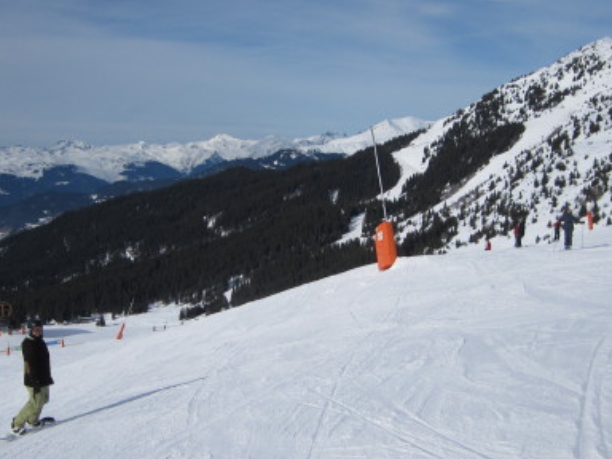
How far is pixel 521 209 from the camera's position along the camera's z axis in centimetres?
6614

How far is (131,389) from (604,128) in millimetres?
82527

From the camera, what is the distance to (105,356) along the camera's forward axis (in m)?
19.3

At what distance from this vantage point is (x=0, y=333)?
55.3 m

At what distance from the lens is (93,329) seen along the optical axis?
62507 millimetres

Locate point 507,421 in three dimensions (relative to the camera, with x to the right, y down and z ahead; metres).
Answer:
(2.31, 2.22, 6.53)

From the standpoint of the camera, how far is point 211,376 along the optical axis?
11241mm

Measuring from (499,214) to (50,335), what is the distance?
54.2m

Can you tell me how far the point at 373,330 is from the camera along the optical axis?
12933 mm

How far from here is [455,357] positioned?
951cm

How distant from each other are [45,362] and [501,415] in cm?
714

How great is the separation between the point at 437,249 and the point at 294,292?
50.3m

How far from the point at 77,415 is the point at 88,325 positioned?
6126 cm

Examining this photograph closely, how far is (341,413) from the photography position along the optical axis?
753cm

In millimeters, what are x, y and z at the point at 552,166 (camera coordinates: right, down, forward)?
(32157, -8135, 75617)

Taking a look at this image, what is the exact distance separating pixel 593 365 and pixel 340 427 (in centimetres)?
390

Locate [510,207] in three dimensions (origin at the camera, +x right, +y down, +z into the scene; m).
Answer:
(25.14, -2.55, 70.73)

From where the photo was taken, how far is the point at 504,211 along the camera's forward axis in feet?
235
